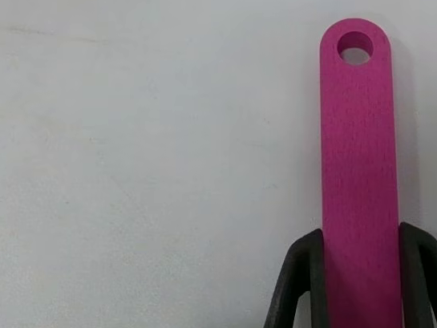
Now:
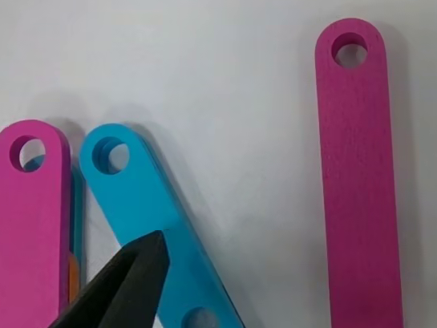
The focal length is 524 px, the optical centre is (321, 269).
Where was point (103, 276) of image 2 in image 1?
on the gripper
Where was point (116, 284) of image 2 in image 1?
on the gripper
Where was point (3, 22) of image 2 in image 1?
out of view
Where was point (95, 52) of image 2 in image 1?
out of view
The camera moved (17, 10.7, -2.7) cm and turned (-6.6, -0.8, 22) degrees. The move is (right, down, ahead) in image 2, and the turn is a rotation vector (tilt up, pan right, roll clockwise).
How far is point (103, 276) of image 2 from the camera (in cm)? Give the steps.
Same point in image 1: it moves with the camera, so can't triangulate
Depth ≈ 10.7 cm
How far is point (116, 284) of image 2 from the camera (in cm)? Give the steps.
Same point in image 1: it moves with the camera, so can't triangulate
Depth ≈ 10.8 cm
